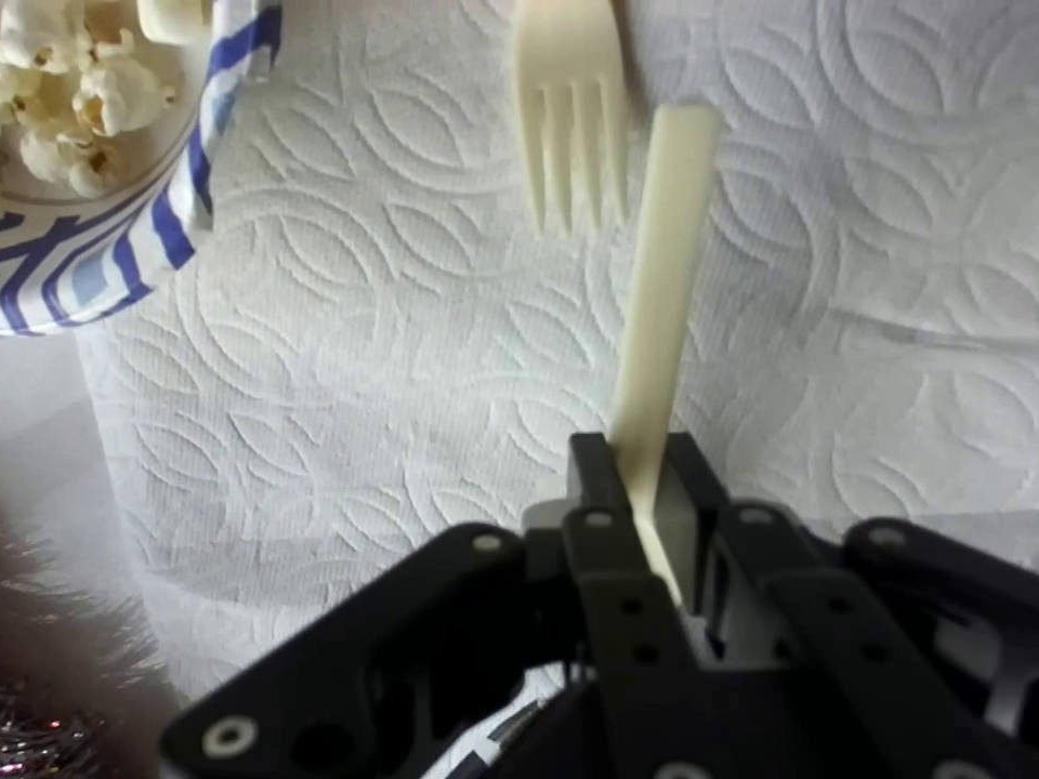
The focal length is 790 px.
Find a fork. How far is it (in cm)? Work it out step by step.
Location: (566, 44)
Endpoints: (517, 119), (626, 108)
Size in the image = sqrt((626 - 517)^2 + (119 - 108)^2) = 110 px
Physical size ≈ 2.5 cm
Depth = focal length * physical size / size in the image = 790 * 2.5 / 110 = 18.0 cm
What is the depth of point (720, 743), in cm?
7.4
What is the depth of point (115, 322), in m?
0.212
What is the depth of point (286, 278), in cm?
20.1
